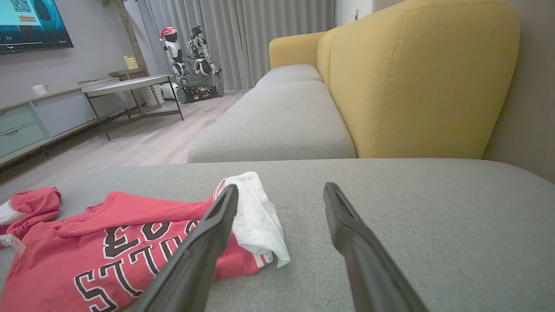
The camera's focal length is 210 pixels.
**depth from camera for the spot at (405,35)**
about 0.449 m

**How far away from the viewer does the spot at (276,251) sit?**
about 0.233 m

**Check: the spot at (439,145) nearer than 1 m to camera?**
yes

**The spot at (276,251) and the garment at (108,243): distance?**
about 0.234 m

**how about the spot at (237,66), is it farther than 7 m from the camera**
no

**How far into the scene is the garment at (108,243), counting from the camera?**
about 0.282 m

